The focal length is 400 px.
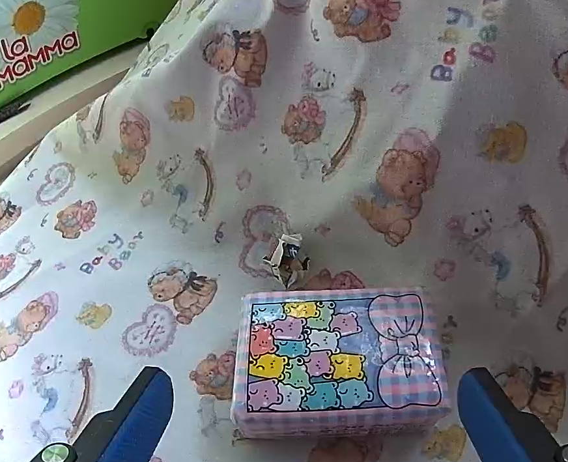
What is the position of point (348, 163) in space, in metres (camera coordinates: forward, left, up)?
(0.167, -0.027, 0.029)

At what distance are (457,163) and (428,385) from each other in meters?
0.082

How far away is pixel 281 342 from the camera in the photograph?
13.5 cm

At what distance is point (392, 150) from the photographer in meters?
0.153

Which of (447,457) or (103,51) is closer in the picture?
(447,457)

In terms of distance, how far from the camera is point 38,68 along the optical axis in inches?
13.43

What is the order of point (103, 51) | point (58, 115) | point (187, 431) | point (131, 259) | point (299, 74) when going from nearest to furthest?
point (187, 431), point (299, 74), point (131, 259), point (58, 115), point (103, 51)

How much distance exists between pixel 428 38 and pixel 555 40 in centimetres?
4.9

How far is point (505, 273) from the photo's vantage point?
14.2 centimetres

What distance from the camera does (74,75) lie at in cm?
38.3

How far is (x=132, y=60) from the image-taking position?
1.281ft

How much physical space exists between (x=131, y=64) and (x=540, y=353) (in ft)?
1.432

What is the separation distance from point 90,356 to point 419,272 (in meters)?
0.154

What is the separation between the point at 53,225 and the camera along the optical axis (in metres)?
0.231

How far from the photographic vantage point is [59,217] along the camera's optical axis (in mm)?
234

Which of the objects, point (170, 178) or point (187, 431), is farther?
point (170, 178)

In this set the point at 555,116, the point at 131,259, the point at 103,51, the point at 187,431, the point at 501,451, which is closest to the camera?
the point at 501,451

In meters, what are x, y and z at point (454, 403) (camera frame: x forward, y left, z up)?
(0.139, -0.068, -0.069)

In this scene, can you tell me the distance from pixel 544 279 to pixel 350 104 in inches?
4.27

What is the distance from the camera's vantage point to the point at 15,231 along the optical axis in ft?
0.754

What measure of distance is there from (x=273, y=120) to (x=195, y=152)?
0.053 m

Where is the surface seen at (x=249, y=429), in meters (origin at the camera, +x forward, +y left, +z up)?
(0.120, 0.012, -0.065)

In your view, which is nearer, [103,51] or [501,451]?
[501,451]
